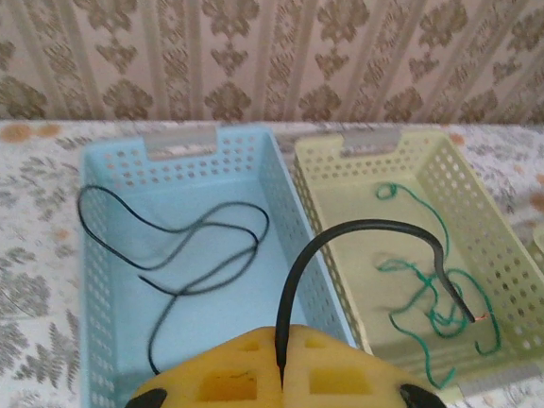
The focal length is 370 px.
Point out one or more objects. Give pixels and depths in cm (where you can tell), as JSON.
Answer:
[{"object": "blue basket", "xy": [98, 268], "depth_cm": 34.7}, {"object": "black cable", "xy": [367, 226]}, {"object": "worktop", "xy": [18, 268], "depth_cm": 38.7}]

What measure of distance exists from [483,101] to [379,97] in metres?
0.189

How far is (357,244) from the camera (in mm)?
451

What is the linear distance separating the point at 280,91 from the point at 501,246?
353 millimetres

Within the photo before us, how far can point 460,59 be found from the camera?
21.17 inches

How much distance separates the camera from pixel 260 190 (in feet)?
1.581

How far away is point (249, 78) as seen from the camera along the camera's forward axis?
0.522 metres

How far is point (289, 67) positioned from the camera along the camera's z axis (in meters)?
0.516

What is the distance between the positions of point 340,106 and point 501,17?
0.241 meters

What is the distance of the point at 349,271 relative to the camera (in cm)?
42.6

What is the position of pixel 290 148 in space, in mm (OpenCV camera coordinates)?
(27, -80, 538)

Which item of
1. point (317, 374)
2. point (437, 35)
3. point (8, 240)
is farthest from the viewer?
point (437, 35)

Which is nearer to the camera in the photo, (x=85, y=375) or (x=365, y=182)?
(x=85, y=375)

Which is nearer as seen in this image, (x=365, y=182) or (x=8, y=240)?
(x=8, y=240)

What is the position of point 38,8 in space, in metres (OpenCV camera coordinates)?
(-0.262, -0.219, 0.416)

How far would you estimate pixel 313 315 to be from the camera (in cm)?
36.9

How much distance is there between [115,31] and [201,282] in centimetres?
31.8

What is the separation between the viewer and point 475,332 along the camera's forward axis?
40.1 centimetres
